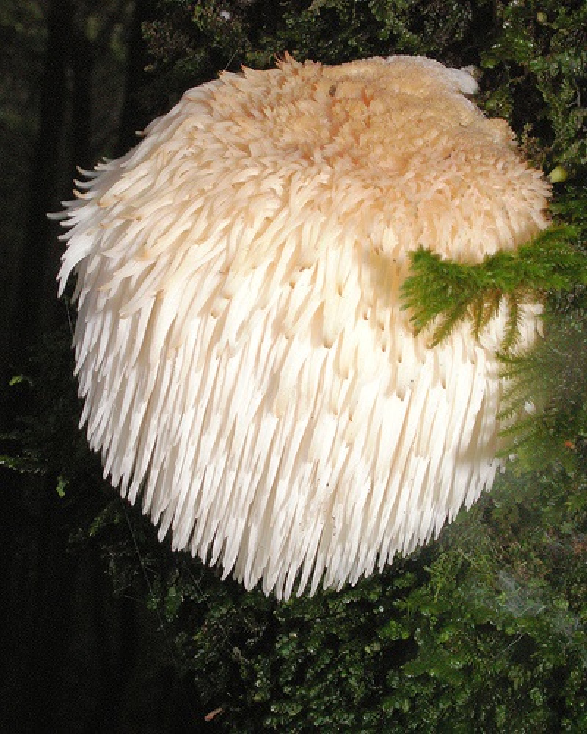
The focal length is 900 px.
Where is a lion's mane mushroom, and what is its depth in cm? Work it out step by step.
Location: (297, 316)
Opposite edges: (244, 580), (345, 65)
Size in pixels = sqrt((345 - 244)**2 + (580 - 65)**2) = 525 px
Real size ~ 19.0 cm
Distance from the camera = focal length * real size / size in pixels = 900 * 19.0 / 525 = 32.6 cm
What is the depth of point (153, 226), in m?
0.32
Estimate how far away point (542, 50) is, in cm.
38.6
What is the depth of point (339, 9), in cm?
41.8
